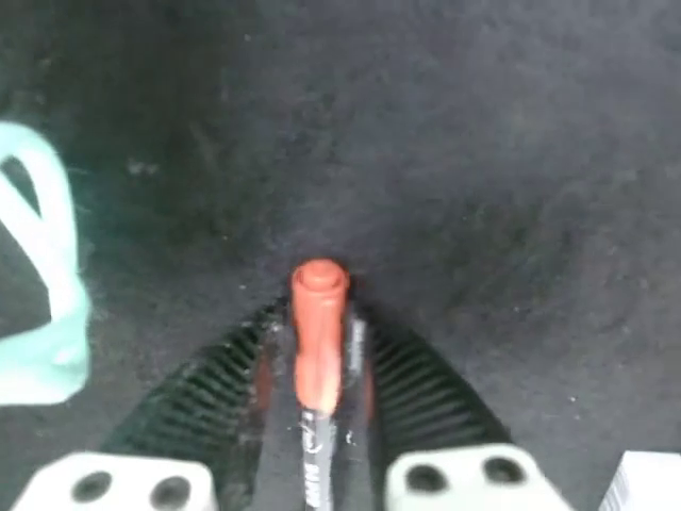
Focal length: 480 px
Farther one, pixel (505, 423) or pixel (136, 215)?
pixel (505, 423)
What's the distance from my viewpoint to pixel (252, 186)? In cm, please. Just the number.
10.1
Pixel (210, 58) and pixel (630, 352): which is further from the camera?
pixel (630, 352)
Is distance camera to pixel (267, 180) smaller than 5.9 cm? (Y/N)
N
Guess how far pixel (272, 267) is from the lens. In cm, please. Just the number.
11.2
